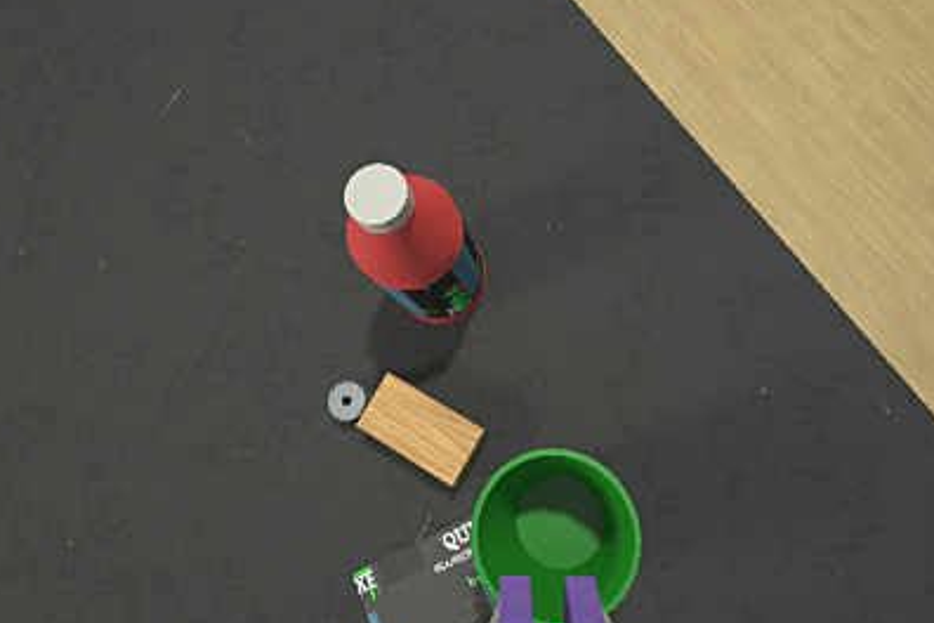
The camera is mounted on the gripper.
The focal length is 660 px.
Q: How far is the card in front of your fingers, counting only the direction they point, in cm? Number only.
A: 24.2
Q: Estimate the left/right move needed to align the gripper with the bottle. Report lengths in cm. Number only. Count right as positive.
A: -5.2
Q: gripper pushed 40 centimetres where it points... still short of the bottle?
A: no
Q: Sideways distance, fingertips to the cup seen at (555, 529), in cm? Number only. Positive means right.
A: 2.4
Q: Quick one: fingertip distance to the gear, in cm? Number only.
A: 33.0
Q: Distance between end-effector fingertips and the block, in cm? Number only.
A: 28.5
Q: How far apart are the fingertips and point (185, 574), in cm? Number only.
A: 38.4
